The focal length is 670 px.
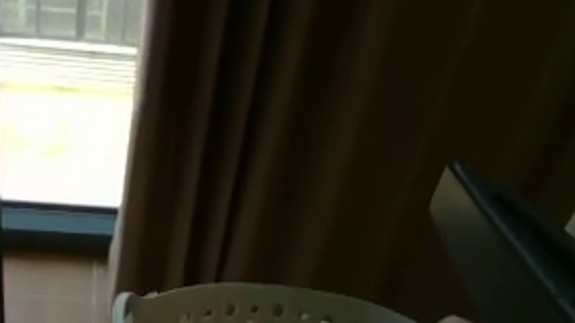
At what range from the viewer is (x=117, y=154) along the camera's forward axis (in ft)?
4.631

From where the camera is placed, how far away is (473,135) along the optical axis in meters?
1.252

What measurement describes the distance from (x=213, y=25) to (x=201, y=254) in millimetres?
390

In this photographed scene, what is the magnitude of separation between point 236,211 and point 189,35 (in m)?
0.304

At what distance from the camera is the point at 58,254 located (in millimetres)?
1446

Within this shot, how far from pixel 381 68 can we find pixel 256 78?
0.680 feet

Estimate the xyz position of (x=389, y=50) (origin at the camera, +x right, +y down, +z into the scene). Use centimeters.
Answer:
(15.6, -17.7, 113.8)

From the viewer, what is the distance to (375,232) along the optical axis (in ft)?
4.114

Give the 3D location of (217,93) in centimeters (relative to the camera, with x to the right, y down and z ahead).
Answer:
(-11.3, -10.9, 107.2)

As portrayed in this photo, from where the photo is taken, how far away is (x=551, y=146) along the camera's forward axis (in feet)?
4.250

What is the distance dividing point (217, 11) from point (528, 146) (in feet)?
2.040

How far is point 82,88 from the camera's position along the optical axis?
1.339m

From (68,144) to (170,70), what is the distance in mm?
448

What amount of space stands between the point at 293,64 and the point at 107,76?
0.465 meters

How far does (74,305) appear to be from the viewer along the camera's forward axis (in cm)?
131.7

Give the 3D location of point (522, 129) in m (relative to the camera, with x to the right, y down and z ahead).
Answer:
(0.399, -0.052, 1.275)

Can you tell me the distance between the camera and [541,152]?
4.258 feet

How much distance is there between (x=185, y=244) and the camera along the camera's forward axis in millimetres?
1138
